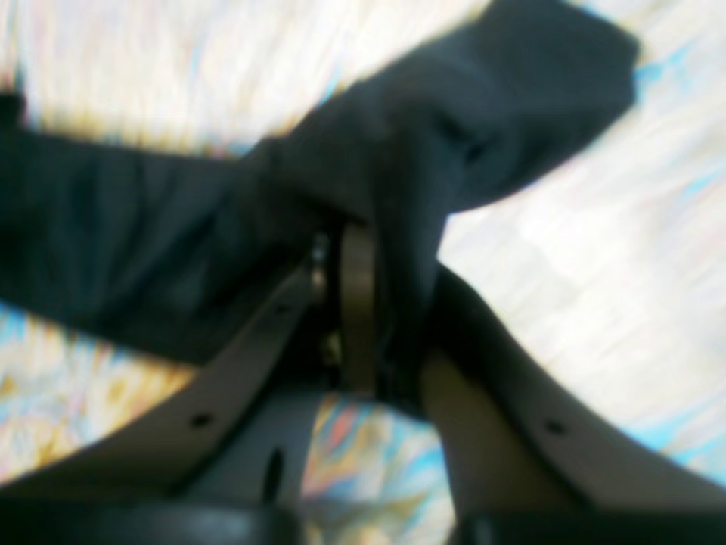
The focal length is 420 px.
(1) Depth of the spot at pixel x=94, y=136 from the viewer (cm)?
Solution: Its depth is about 21.3 cm.
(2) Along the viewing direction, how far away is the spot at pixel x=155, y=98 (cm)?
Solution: Roughly 22.0 cm from the viewpoint.
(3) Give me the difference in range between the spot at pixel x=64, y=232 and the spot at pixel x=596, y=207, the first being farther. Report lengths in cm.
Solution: by 3.0 cm
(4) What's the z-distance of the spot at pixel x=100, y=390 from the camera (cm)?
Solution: Its depth is about 20.9 cm.
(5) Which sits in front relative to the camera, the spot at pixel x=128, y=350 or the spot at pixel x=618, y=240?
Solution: Should be the spot at pixel x=618, y=240.
